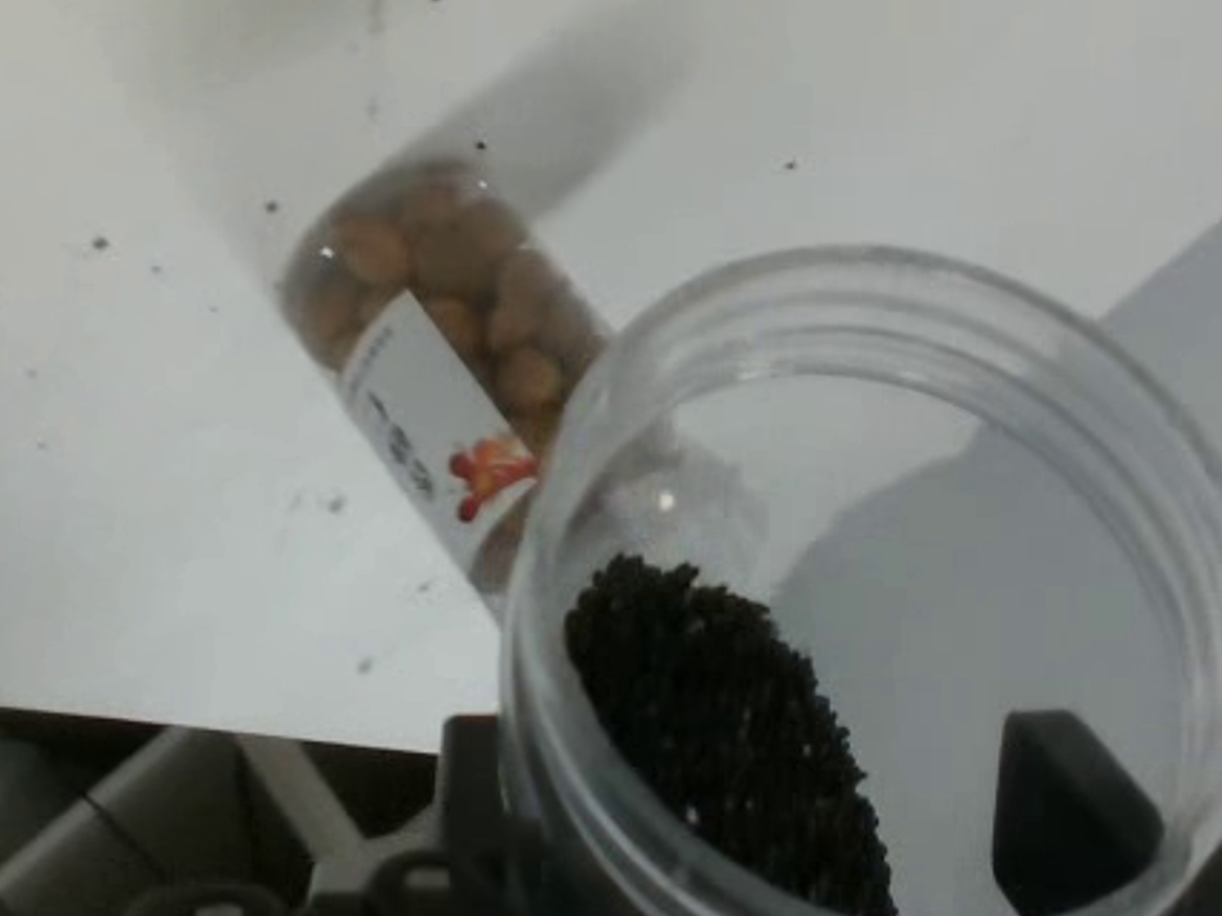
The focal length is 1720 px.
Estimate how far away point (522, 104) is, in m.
0.426
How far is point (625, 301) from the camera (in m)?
0.544
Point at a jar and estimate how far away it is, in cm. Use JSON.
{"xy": [453, 336], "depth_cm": 39.8}
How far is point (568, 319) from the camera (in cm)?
40.5
